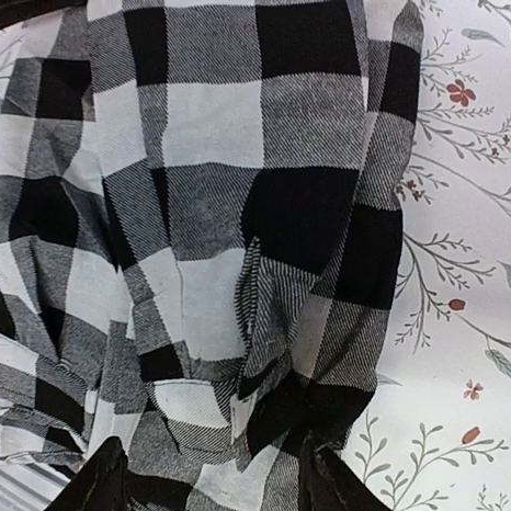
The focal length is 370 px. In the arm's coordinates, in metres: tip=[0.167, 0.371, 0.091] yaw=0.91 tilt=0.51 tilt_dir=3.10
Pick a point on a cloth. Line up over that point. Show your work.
Cloth: at (189, 218)
Going straight down, the gripper lands at: (248, 392)
Offset right in the picture ≈ -0.022 m
Offset up in the picture ≈ 0.068 m
Picture right, in the arm's axes = (cos(yaw), sin(yaw)) = (cos(0.91), sin(0.91)) = (0.614, 0.790)
Picture up, in the arm's axes = (-sin(yaw), cos(yaw)) = (-0.790, 0.614)
Move = offset right × picture right + offset up × picture up = -0.022 × (0.614, 0.790) + 0.068 × (-0.790, 0.614) = (-0.067, 0.024) m
Goal = tip + move = (0.167, 0.371) + (-0.067, 0.024) = (0.100, 0.395) m
Distance to move = √((-0.067)² + 0.024²) = 0.071 m
Lined up to begin with (within 0.02 m)? 0.071 ≥ 0.02, so no
